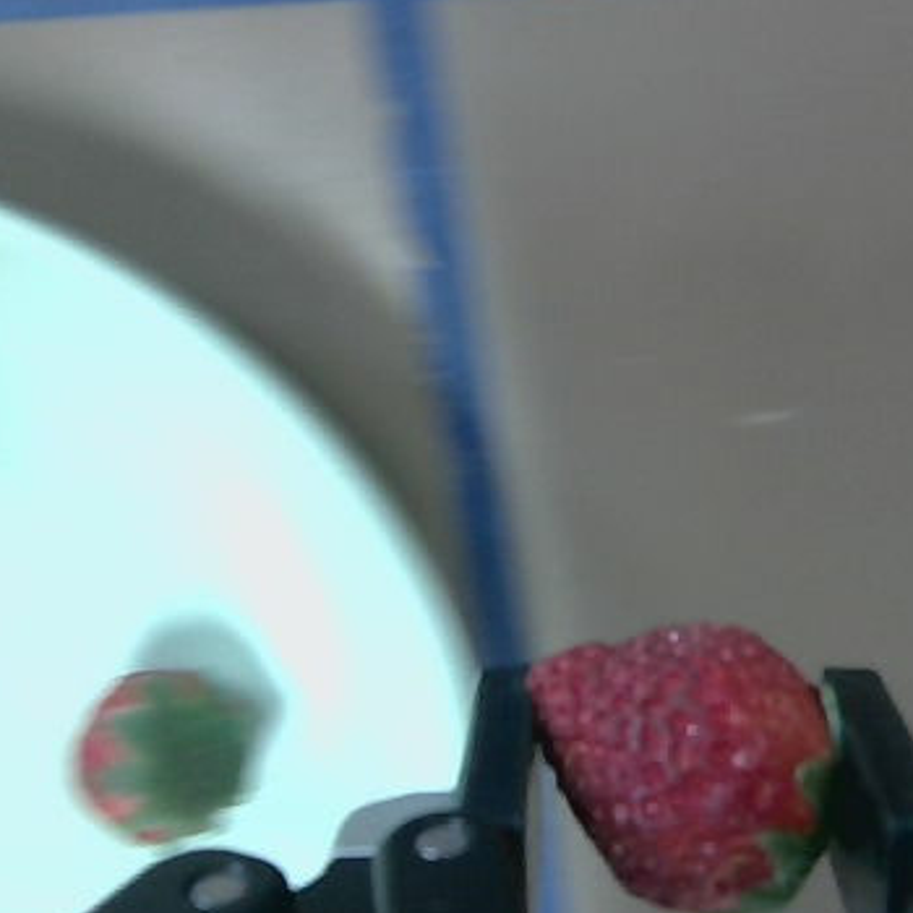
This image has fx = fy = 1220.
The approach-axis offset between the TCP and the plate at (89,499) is 0.057 meters.
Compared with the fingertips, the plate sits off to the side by 0.101 meters to the left.
